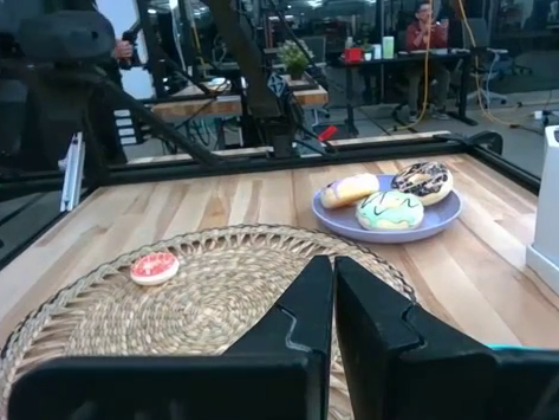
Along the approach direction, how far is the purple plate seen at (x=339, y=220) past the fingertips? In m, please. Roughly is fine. About 0.38m
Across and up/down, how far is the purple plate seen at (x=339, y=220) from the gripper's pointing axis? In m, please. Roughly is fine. 0.04m right / 0.13m down
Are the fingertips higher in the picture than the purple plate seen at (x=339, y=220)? No
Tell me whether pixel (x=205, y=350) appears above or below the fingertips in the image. Below
